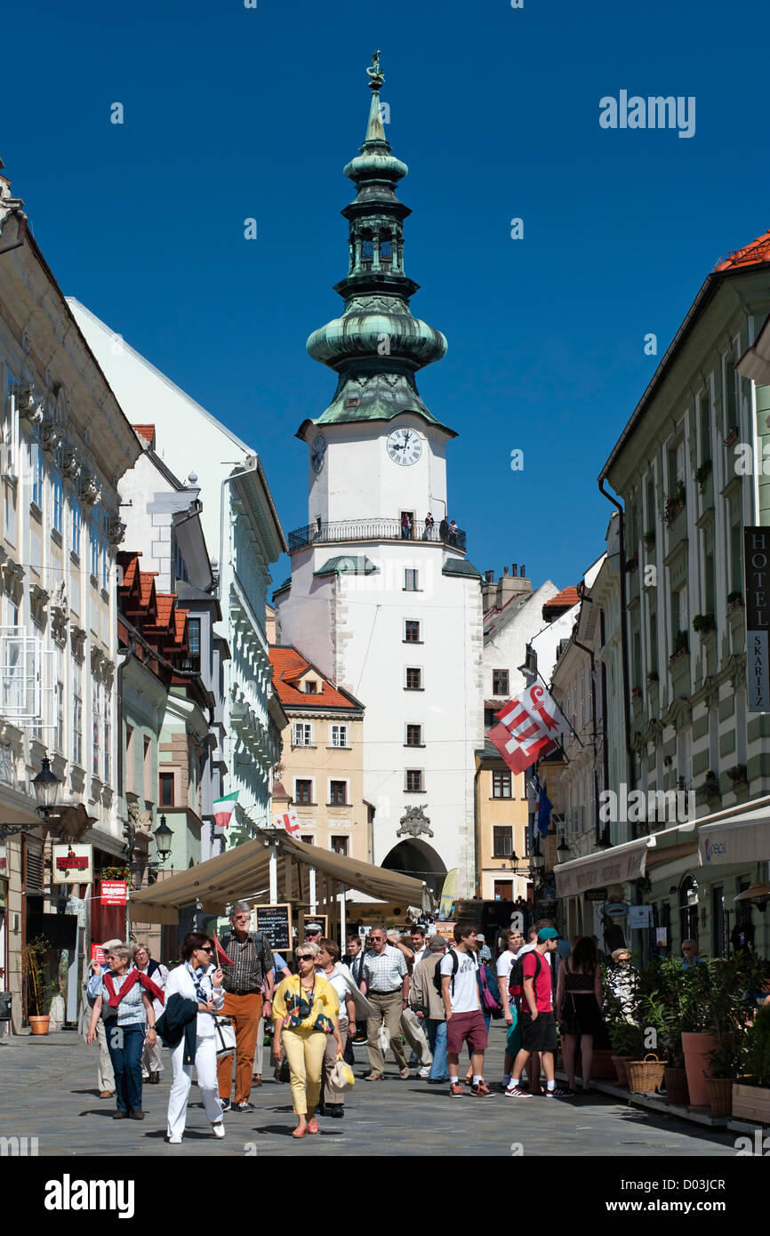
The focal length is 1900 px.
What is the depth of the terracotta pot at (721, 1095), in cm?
1510.2
